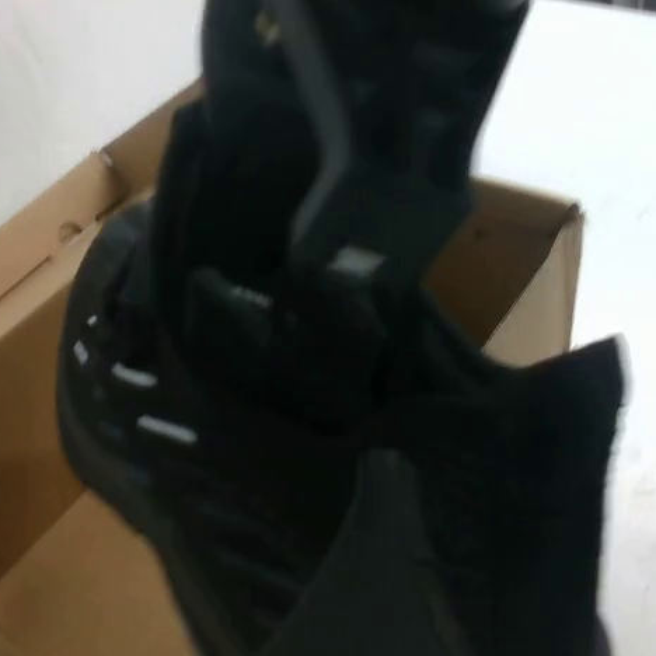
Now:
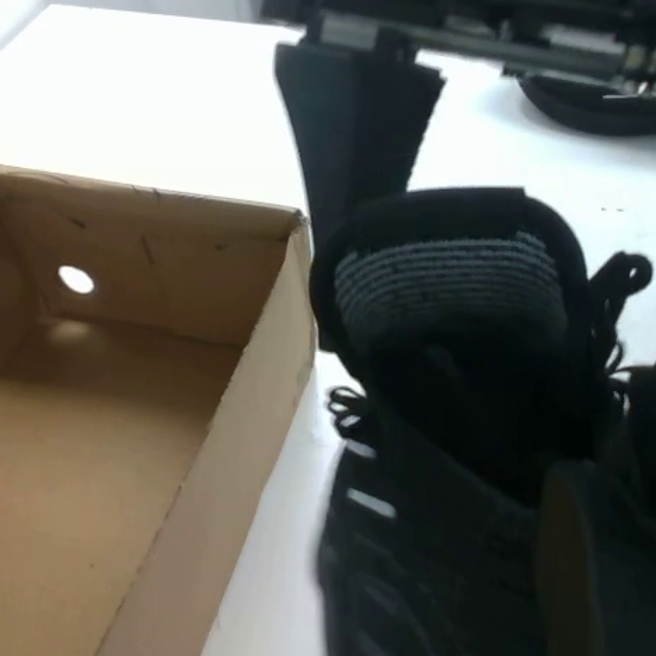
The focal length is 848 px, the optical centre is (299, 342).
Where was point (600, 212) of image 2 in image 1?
out of view
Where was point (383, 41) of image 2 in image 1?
moved
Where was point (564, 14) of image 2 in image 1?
moved
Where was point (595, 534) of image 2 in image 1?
on the gripper
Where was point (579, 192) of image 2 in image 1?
out of view
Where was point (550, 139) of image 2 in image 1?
out of view
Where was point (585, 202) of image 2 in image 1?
out of view
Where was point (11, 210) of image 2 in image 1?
hidden
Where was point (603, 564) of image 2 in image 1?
on the gripper
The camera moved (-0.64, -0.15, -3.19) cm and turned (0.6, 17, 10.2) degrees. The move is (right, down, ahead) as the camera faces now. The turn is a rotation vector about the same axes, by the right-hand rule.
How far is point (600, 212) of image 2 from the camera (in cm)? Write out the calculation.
Same point in image 1: out of view, so can't triangulate
Estimated depth ~ 63.3 cm
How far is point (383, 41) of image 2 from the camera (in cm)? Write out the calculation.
Same point in image 1: it moved, so can't triangulate
Estimated depth ~ 18.9 cm
